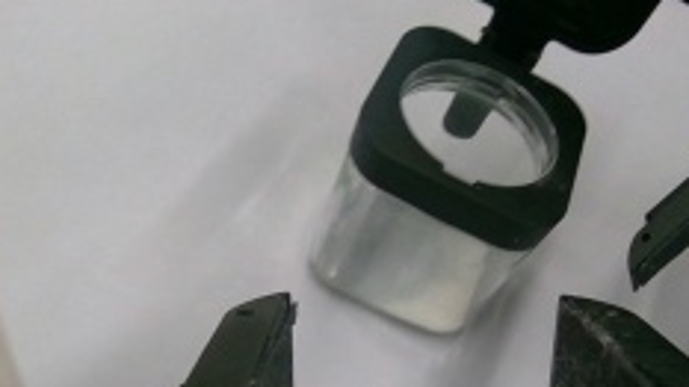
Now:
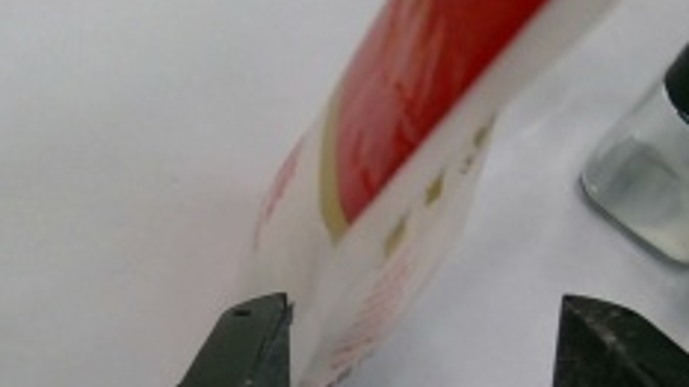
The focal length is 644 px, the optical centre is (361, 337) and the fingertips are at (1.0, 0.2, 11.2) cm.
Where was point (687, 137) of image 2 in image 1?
[400, 213]
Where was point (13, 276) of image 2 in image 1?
out of view
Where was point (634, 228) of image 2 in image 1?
[382, 306]
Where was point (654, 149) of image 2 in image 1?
[375, 226]
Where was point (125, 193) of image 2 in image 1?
out of view
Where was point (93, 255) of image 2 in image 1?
out of view
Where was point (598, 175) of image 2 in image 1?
[330, 256]
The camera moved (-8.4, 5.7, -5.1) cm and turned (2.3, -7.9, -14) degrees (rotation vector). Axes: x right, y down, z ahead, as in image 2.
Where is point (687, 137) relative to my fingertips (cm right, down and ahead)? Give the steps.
Match in image 1: (400, 213)
Lens distortion: small
Corrected for the turn = (400, 213) rotated by (-2.3, 7.9, 14) degrees = (515, 261)
Parallax in x = 515 - 687 = -172 px
Pixels from centre = 515 - 361 = 154 px
Depth = (focal length · move right - pixels from centre · move ahead) / parallax = (644 · (-8.4) - 154 · (-5.1)) / (-172) = (-5409.6 - (-785.4)) / (-172) = -4624.2 / (-172) = 26.9 cm
Right of the camera ≈ 13.8 cm
Down from the camera ≈ -8.4 cm
Offset = (right, down, depth) - fingertips = (13.8, -8.4, 26.9) - (1.0, 0.2, 11.2) = (12.8, -8.6, 15.7) cm
Between the fingers? no
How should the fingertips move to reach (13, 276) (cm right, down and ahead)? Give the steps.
Match in image 1: out of view, so can't triangulate
Depth ≈ 22.4 cm
Right of the camera = (x - centre x) · depth / focal length = (13 - 361) · 22.4 / 644 = -12.1 cm
Down from the camera = (y - centre y) · depth / focal length = (276 - 337) · 22.4 / 644 = -2.1 cm
Offset = (right, down, depth) - fingertips = (-12.1, -2.1, 22.4) - (1.0, 0.2, 11.2) = (-13.1, -2.3, 11.2) cm
Between the fingers? no
